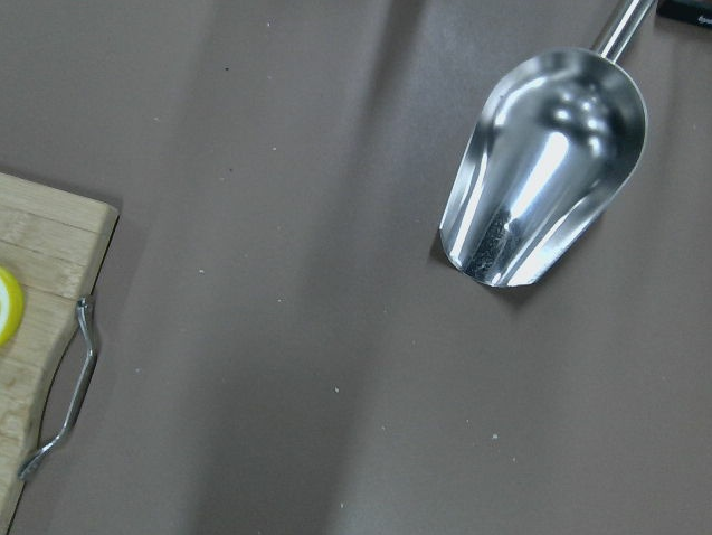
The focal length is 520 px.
As far as I can tell, the spot at pixel [153, 230] is 13.8 inches from the camera.
The z-distance from the camera to the spot at pixel [208, 78] is 14.3 inches.
The camera is separated from the spot at pixel [483, 432] by 12.8 inches.
